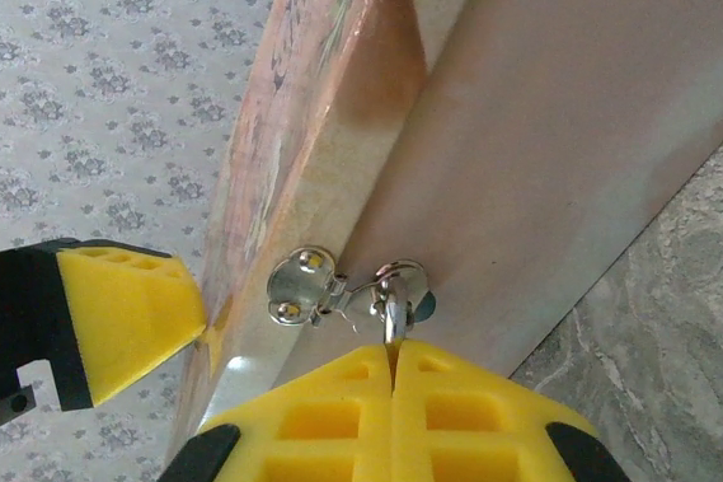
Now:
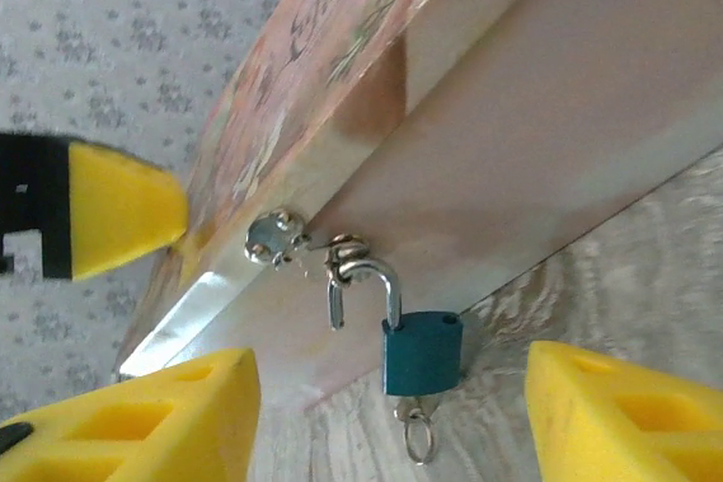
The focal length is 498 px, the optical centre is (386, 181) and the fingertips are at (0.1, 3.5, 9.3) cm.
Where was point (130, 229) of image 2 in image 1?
[143, 335]
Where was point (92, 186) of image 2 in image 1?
[90, 294]
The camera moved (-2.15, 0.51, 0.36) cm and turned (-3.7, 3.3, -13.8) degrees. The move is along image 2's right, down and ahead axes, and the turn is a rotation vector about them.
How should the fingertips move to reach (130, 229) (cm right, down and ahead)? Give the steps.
Same point in image 1: (143, 335)
Lens distortion: small
With the camera's turn undone = (143, 335) rotated by (3.7, -3.3, 13.8) degrees = (84, 239)
Parallax in x = 84 - 130 = -46 px
Pixels from centre = 84 - 386 = -302 px
Depth = (focal length × move right - pixels from centre × move ahead) / parallax = (498 × (-2.15) - (-302) × 0.36) / (-46) = (-1070.7 - (-108.72)) / (-46) = -961.98 / (-46) = 20.9 cm
Right of the camera ≈ -10.9 cm
Down from the camera ≈ 2.0 cm
From the fingertips = (right, down, depth) - fingertips = (-10.9, 2.0, 20.9) - (0.1, 3.5, 9.3) = (-11.0, -1.5, 11.6) cm
Is that point where the fingertips would close? no
